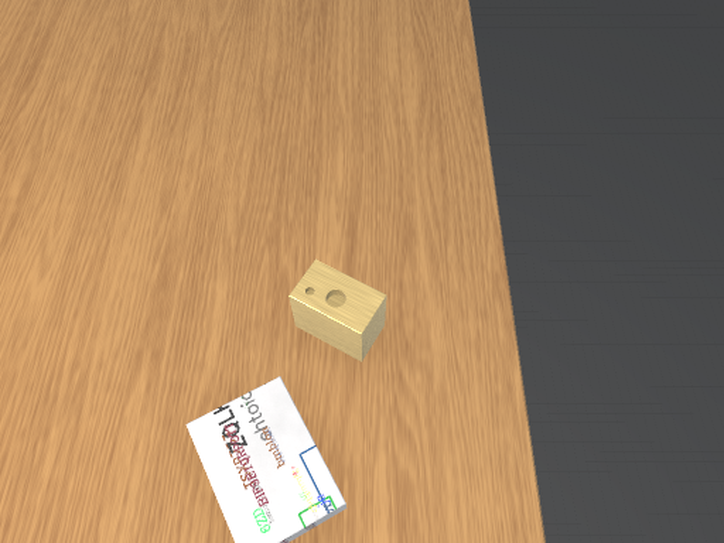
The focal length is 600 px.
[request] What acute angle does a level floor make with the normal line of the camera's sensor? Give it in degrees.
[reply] Approximately 59 deg
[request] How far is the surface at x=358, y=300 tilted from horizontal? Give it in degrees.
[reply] Approximately 0 deg
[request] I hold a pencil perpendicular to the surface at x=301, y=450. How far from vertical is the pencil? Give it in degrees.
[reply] Approximately 0 deg
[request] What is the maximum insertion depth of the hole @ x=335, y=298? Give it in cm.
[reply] Approximately 0.9 centimetres
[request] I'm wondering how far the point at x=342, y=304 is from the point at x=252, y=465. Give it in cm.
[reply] Approximately 15.9 centimetres
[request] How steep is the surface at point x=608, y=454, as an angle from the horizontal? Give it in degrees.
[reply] Approximately 0 deg
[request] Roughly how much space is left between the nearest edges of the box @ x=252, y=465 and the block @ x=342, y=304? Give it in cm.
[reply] Approximately 5.7 centimetres
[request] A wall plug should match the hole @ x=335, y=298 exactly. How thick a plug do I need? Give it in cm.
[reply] Approximately 1.8 centimetres
